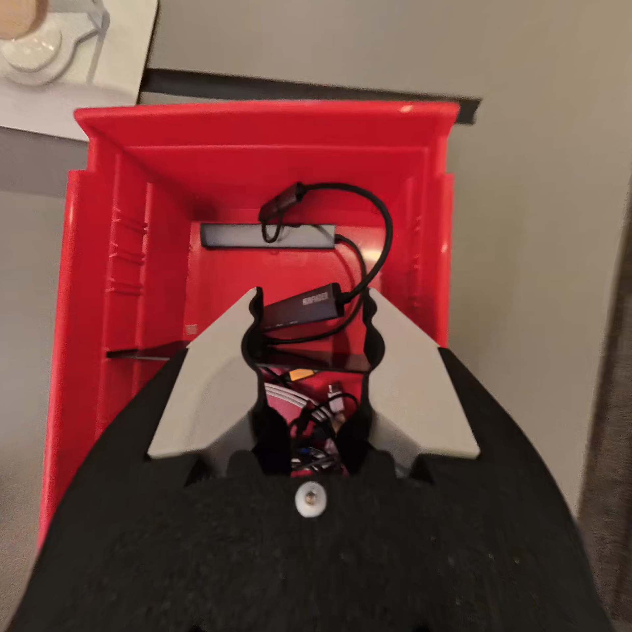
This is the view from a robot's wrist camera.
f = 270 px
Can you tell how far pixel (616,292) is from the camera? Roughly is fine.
33 in

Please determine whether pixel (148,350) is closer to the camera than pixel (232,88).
yes

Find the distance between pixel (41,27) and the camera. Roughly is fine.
10 in

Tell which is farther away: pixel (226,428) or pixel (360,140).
pixel (360,140)

